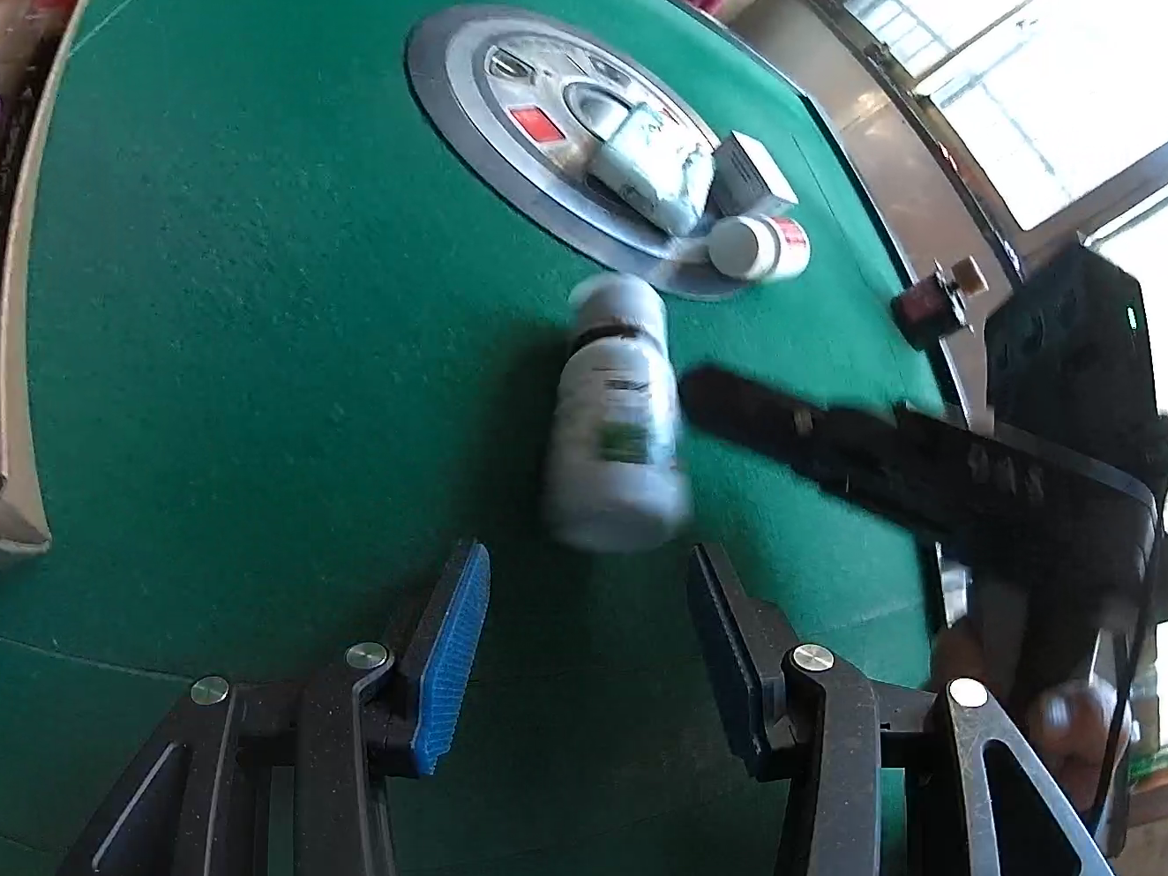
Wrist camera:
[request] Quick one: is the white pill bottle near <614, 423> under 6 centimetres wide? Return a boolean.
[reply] True
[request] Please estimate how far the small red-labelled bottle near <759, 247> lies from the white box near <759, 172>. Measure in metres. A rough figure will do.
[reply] approx 0.07 metres
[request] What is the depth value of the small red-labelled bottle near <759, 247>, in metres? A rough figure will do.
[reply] It's about 0.23 metres away.
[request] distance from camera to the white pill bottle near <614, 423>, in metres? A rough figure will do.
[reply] The white pill bottle near <614, 423> sits about 0.14 metres away.
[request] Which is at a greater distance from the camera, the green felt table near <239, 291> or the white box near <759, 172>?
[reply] the white box
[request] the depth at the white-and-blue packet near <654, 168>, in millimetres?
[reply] Estimated at 229 millimetres.
